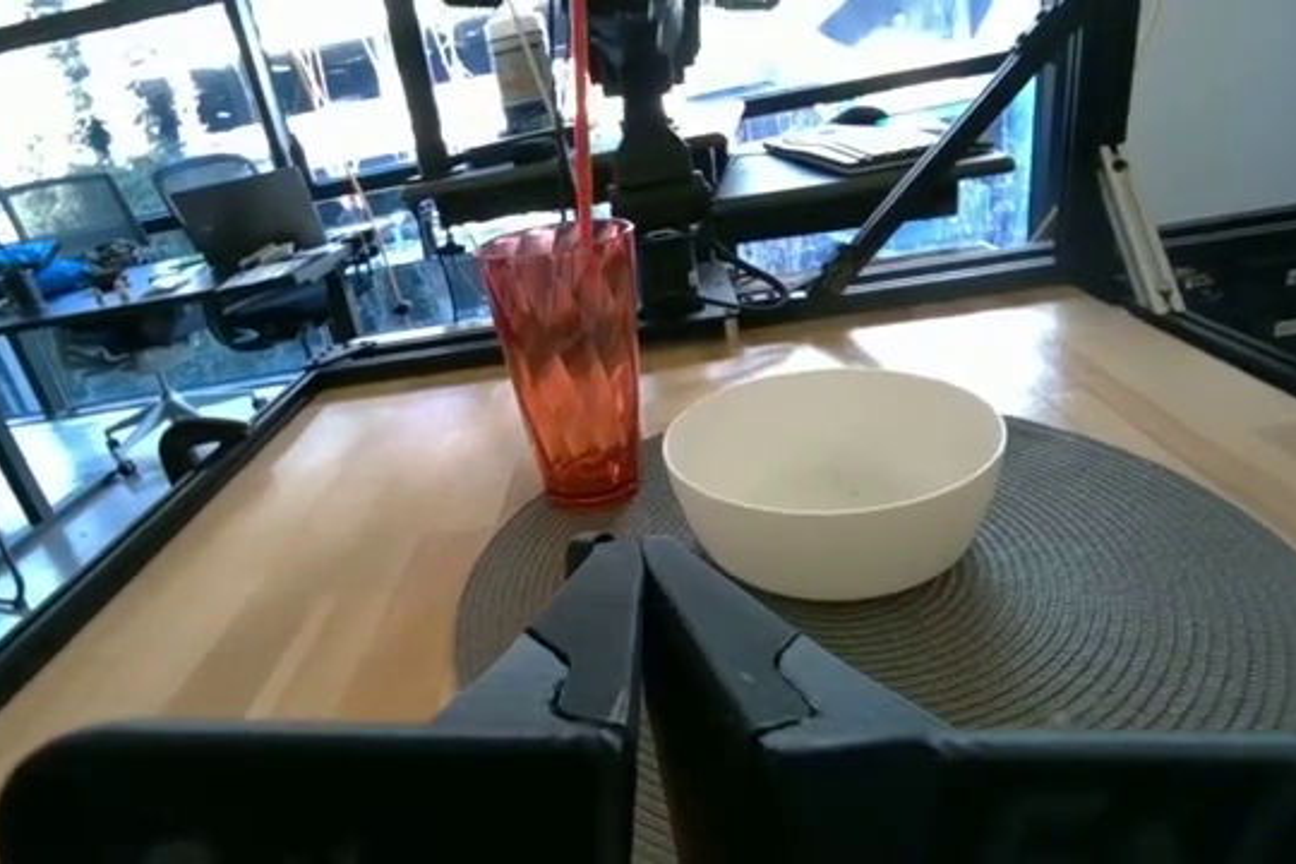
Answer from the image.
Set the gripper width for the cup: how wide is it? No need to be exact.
Somewhere near 7 centimeters.
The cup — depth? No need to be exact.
Looks like 44 centimeters.
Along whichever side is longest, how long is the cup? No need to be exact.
It's about 17 centimeters long.
